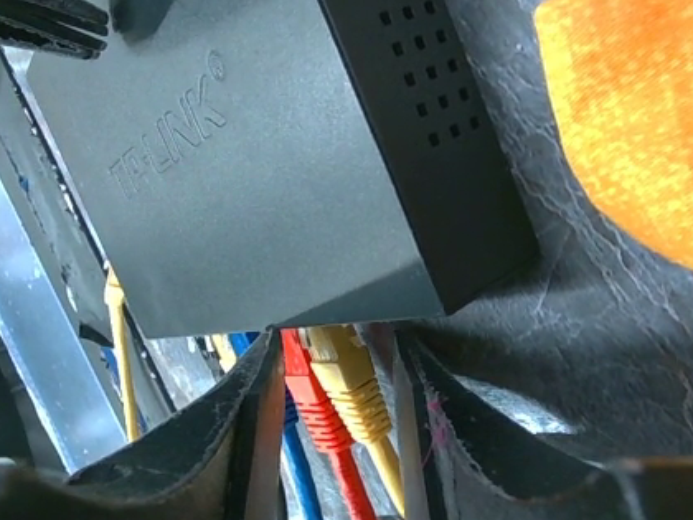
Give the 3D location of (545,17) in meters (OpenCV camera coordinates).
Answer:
(0.025, -0.031, 0.082)

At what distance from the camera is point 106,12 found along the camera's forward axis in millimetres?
143

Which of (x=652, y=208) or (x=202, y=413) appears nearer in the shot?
(x=652, y=208)

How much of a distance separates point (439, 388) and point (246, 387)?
1.26 inches

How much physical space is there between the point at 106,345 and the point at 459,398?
1.006 feet

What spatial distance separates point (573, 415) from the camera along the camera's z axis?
0.121 m

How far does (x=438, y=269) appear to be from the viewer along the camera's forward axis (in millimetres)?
98

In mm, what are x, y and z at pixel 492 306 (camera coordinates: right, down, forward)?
(28, 9, 126)

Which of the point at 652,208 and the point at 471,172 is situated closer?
the point at 652,208

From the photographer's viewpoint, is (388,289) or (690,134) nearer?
(690,134)

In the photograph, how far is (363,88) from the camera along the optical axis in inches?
3.73

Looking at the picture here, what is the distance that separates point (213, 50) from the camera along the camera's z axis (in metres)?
0.119

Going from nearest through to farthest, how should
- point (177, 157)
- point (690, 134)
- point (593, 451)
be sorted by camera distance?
1. point (690, 134)
2. point (593, 451)
3. point (177, 157)

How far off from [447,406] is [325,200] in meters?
0.039

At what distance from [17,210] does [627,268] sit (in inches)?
16.02

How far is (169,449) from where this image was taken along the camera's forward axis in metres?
0.083

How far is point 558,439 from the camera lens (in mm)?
126

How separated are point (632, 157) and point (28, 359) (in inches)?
27.32

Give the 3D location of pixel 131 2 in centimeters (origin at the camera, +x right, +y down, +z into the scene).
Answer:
(-4.5, -5.4, 13.5)

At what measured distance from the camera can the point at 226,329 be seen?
167mm

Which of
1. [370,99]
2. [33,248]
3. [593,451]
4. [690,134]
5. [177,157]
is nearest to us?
[690,134]

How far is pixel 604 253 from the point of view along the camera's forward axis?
10.2cm

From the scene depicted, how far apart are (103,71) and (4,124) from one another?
9.60 inches
